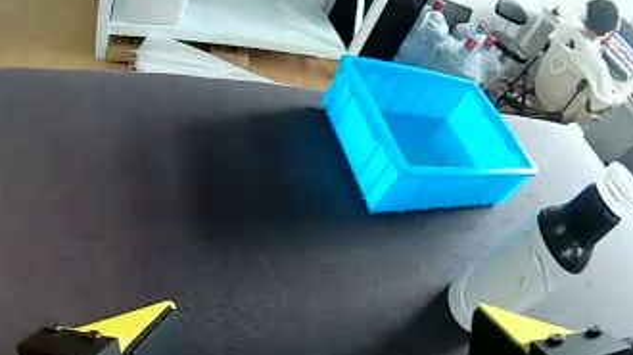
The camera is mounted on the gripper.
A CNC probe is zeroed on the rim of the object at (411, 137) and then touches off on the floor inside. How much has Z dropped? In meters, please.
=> 0.066
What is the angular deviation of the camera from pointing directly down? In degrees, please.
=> 46
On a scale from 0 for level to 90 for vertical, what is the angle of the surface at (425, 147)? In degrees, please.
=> 1
